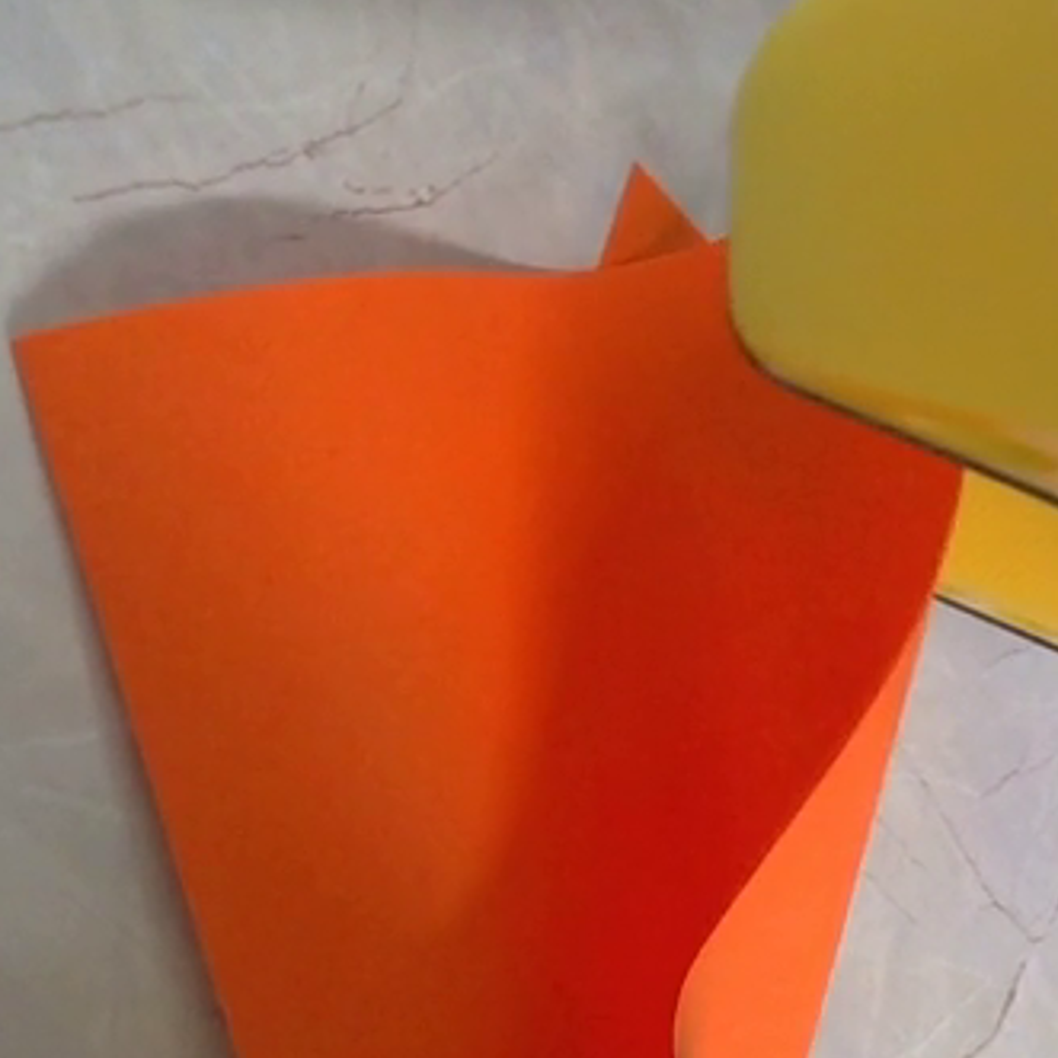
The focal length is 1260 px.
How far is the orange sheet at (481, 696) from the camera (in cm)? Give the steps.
Real size ≈ 6.4 cm
Edge pixels: (156, 787), (935, 570)
Apparent size = √((935 − 156)² + (787 − 570)²) = 809 px
Depth = focal length × real size ÷ apparent size = 1260 × 6.4 ÷ 809 = 10.0 cm
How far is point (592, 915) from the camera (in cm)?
10.3
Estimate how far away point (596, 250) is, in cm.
11.4
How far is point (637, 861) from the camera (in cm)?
10.5
